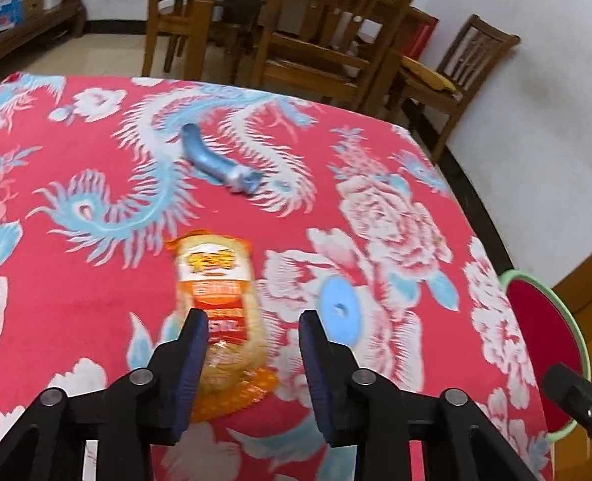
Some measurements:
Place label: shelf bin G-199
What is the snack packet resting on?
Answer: The snack packet is resting on a table covered with a red floral cloth.
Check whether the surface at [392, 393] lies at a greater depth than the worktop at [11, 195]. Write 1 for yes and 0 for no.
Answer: 0
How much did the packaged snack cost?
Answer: I can't tell what it cost from the photo.
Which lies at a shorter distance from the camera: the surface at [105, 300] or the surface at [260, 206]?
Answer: the surface at [105, 300]
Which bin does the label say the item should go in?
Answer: The label says it should go in shelf bin G-199.
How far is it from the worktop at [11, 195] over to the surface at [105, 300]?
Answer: 12.2 centimeters
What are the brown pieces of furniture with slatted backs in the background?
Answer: Wooden chairs.
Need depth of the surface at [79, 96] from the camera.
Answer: 24.3 centimeters
